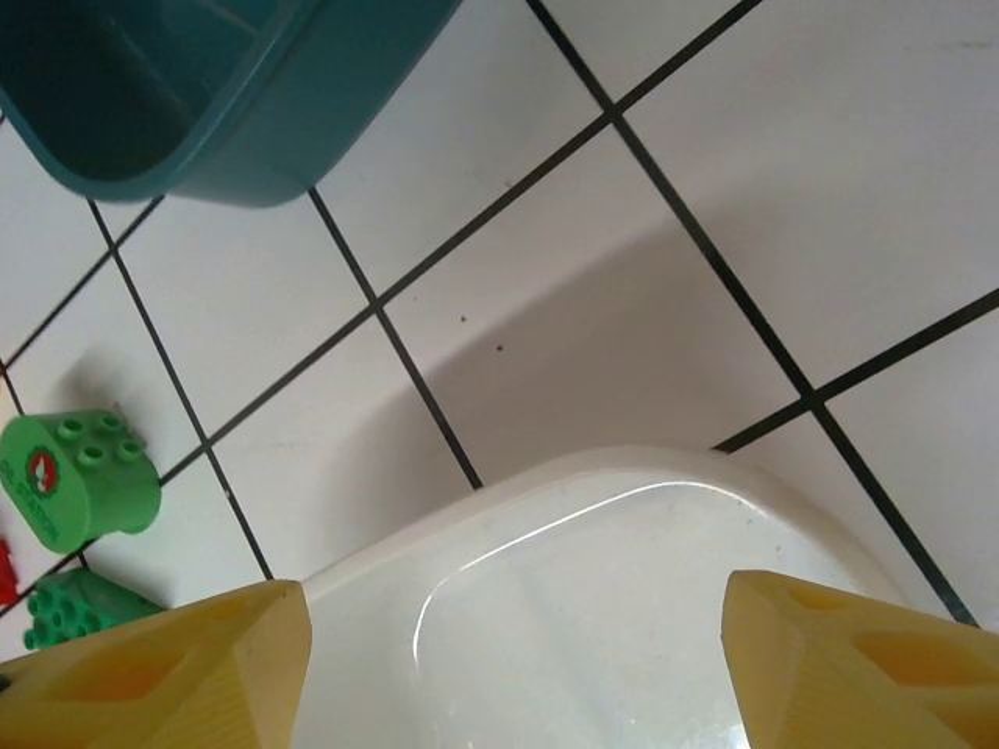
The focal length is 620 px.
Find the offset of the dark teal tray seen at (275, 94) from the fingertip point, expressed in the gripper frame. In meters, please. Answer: Along the gripper's own axes, the dark teal tray is offset from the fingertips by 0.064 meters left, 0.068 meters up and 0.117 meters forward.
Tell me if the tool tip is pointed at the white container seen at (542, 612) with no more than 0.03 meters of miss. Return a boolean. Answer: false
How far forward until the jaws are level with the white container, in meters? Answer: Along where the gripper points, the separation between its tips and the white container is 0.074 meters.
